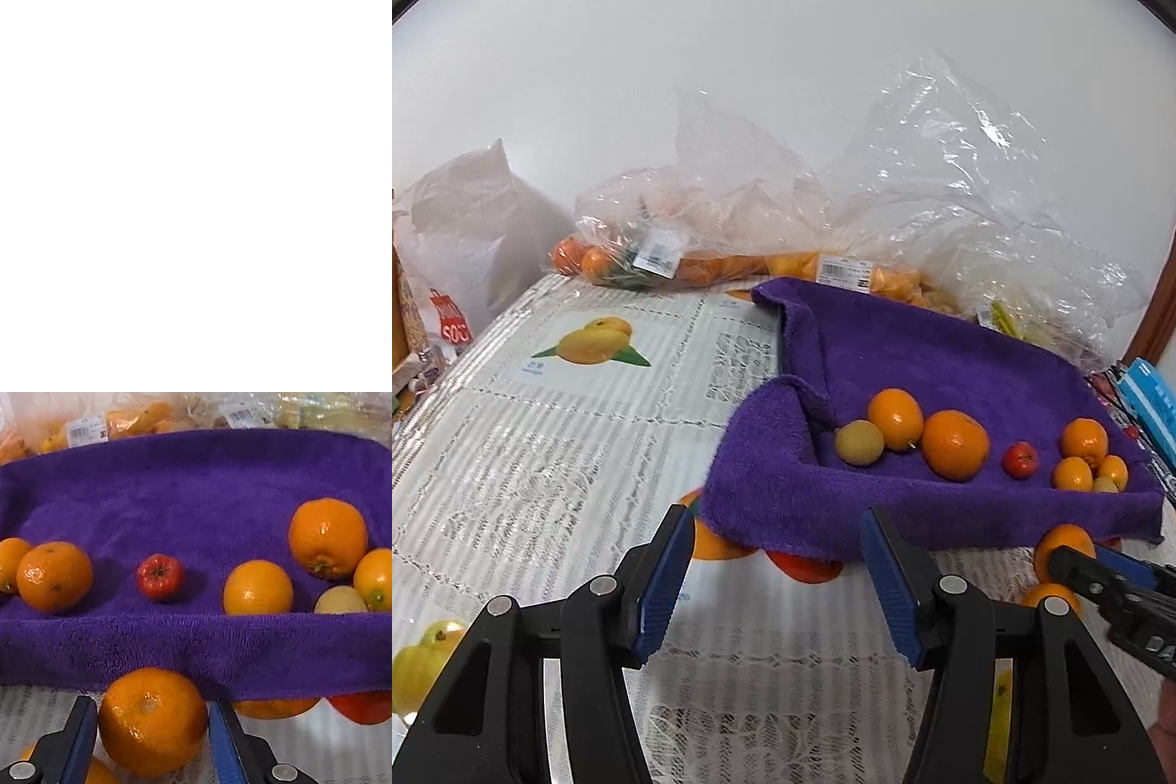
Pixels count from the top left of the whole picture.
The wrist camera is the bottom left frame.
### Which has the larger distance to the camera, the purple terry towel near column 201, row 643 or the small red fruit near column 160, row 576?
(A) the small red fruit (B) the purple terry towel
A

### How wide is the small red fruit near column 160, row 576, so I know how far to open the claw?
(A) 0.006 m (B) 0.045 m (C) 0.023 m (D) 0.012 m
C

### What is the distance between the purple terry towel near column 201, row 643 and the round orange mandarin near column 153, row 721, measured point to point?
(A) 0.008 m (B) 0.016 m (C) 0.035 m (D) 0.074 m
C

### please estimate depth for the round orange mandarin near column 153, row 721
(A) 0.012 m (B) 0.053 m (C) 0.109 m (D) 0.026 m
C

